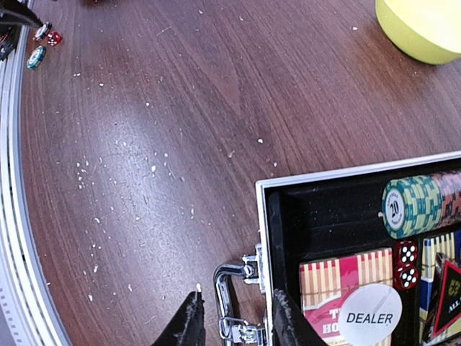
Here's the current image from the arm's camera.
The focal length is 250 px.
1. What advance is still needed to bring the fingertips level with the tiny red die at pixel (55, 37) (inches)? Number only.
9.7
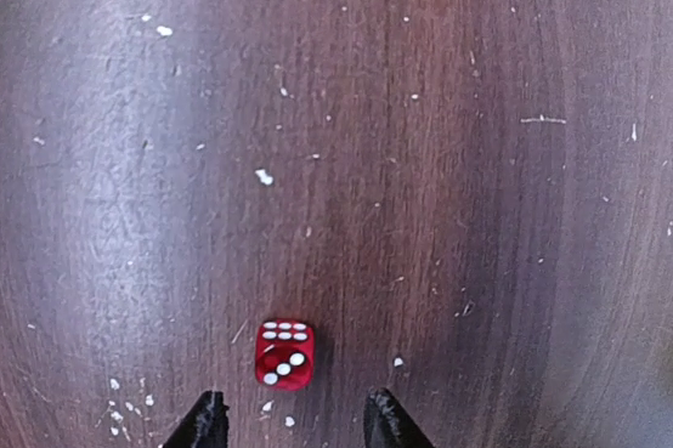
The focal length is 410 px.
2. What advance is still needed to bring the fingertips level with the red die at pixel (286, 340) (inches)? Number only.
0.8
